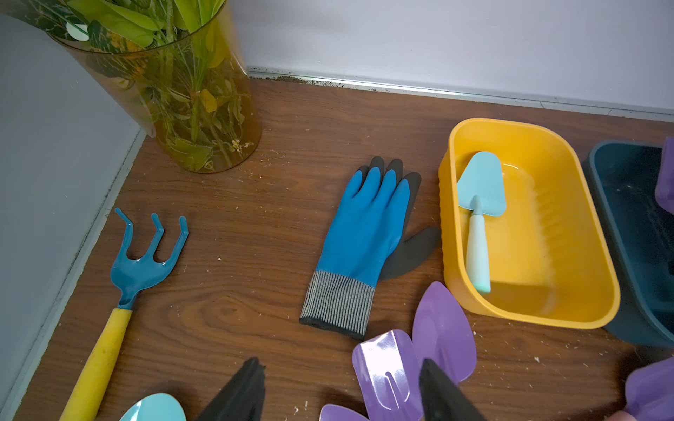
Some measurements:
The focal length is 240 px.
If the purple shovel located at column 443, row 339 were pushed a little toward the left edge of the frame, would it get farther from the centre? No.
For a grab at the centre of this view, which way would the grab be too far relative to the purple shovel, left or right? Left.
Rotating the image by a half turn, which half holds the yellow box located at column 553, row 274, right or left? Left.
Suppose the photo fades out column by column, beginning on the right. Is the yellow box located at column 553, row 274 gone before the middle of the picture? Yes.
